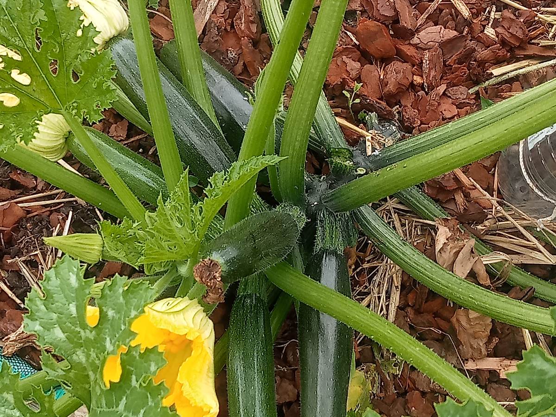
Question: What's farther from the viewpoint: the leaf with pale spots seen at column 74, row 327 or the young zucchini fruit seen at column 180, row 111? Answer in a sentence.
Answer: The young zucchini fruit is the farther one.

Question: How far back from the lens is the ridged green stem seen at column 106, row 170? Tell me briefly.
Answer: Estimated at 0.780 m.

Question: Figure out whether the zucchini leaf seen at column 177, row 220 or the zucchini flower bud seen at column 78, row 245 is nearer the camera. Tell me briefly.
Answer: The zucchini leaf, I think.

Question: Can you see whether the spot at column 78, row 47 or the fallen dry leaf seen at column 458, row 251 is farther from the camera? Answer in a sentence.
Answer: The fallen dry leaf seen at column 458, row 251 is the more distant one.

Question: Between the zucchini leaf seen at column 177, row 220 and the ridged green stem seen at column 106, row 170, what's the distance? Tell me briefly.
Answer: About 0.102 m apart.

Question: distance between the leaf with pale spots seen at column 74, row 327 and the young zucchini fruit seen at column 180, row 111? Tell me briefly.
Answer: Close to 0.301 m.

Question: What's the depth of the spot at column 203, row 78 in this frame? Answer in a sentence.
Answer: It's roughly 0.963 m from the lens.

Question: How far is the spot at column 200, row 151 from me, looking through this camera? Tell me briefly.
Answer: Depth: 0.914 m.

